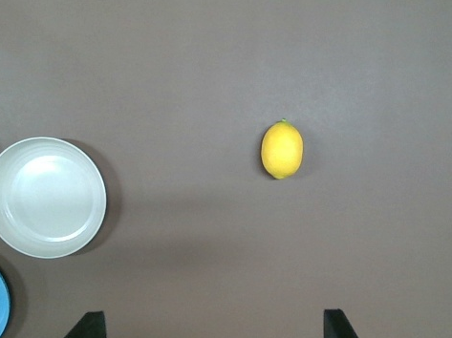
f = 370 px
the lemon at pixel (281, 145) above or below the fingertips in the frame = above
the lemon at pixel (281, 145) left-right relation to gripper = right
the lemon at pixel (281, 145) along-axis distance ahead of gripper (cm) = 40.1
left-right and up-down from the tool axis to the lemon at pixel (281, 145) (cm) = 7.6 right, then 6.7 up
